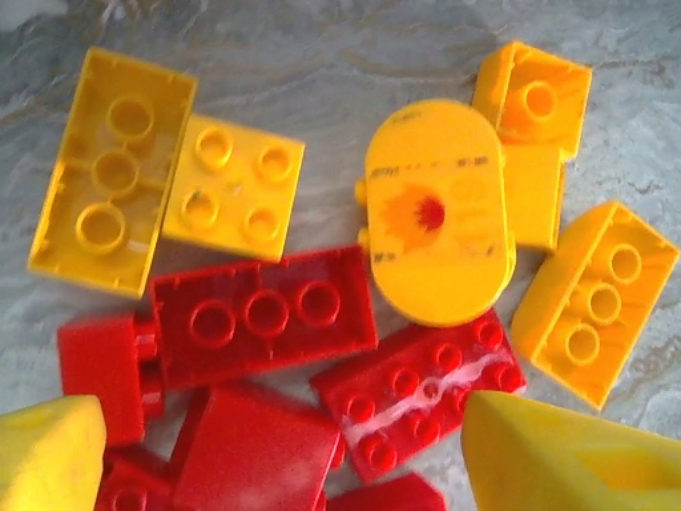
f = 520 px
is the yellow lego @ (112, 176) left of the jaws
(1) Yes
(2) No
(1)

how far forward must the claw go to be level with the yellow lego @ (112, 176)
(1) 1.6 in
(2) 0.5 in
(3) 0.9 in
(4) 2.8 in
(4)

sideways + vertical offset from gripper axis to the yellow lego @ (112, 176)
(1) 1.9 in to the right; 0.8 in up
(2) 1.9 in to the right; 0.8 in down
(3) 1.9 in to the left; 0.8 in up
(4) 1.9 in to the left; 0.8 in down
(3)

